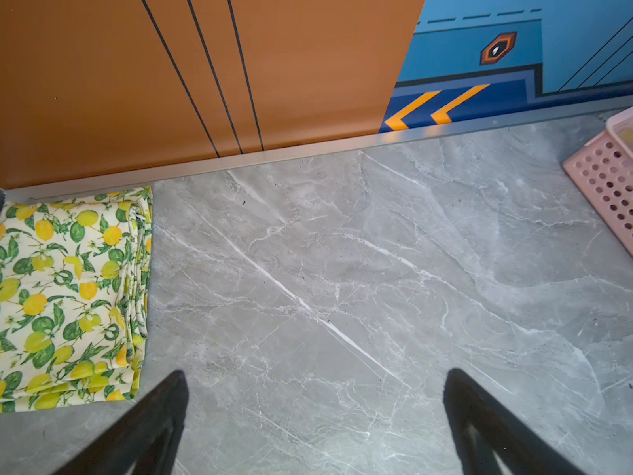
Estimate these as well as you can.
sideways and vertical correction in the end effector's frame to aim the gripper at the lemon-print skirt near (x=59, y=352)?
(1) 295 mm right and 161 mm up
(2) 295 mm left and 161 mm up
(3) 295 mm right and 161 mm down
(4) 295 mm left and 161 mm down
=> 4
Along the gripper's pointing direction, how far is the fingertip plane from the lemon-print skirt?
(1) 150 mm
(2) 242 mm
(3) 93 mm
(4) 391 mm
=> 1
